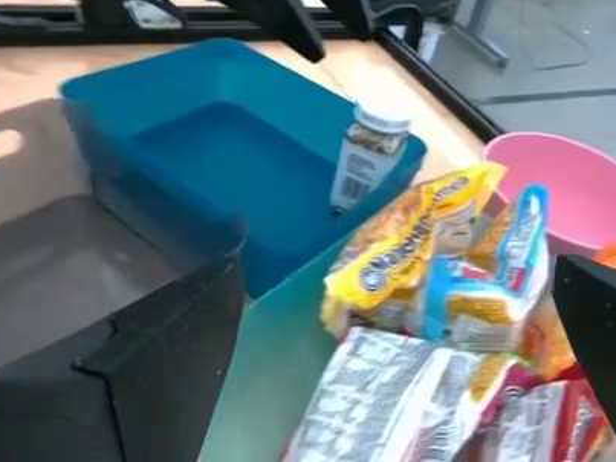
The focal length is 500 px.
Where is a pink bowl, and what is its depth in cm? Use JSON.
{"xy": [607, 208], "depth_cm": 42.7}
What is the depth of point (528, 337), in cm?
25.6
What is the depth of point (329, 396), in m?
0.237
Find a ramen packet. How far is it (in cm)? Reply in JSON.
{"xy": [419, 227], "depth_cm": 28.6}
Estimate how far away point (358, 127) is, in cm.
36.7
